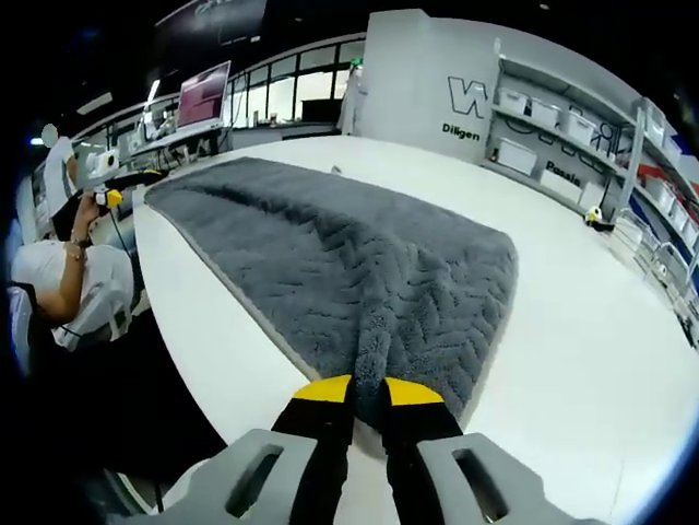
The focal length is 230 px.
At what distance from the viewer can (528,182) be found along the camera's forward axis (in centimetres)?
161.6

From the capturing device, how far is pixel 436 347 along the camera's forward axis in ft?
0.43

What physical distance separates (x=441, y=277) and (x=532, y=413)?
0.13 metres

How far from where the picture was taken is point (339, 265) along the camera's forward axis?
19.1 centimetres

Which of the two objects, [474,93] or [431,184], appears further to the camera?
[474,93]

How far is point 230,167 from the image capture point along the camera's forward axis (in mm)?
459

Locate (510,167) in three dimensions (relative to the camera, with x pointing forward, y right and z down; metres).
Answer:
(1.762, 1.437, -1.024)

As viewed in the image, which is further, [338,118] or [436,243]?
[338,118]

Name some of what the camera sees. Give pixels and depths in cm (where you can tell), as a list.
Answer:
- grey towel (360, 273): 18.0 cm
- white table (569, 361)

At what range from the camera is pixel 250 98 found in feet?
12.68

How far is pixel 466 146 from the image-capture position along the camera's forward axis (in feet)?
7.21

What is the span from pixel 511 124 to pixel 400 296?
277.4cm

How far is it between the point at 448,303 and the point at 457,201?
29.7cm

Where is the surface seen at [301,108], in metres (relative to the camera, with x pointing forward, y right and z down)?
(3.437, -1.153, -3.069)

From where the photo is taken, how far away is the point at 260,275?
0.17m

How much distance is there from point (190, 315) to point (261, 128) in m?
2.77

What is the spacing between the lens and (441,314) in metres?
0.15

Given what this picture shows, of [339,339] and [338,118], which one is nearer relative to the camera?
[339,339]
